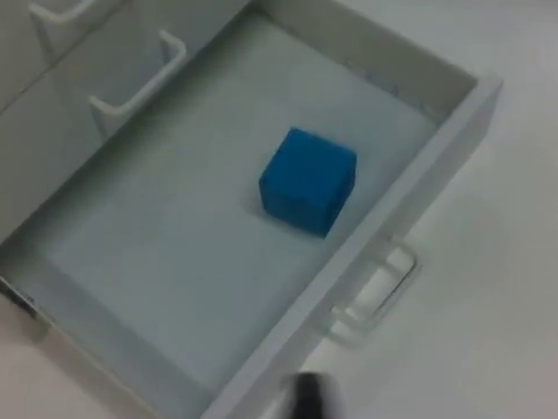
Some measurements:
Which has the larger depth value, the spot at <403, 287> or the spot at <242, 98>? -> spot at <242, 98>
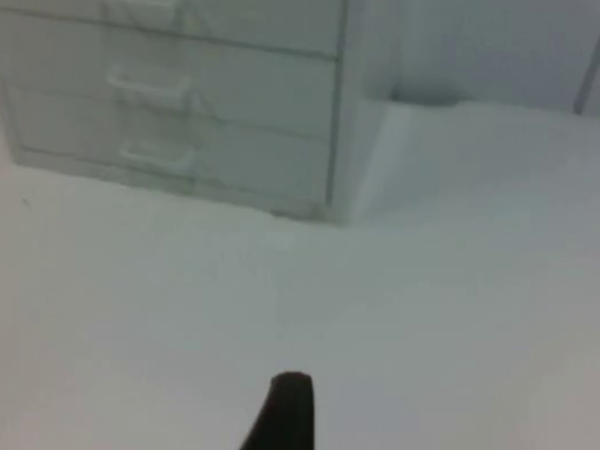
Which has the larger depth value, the spot at <499, 294> or the spot at <393, 192>? -> spot at <393, 192>
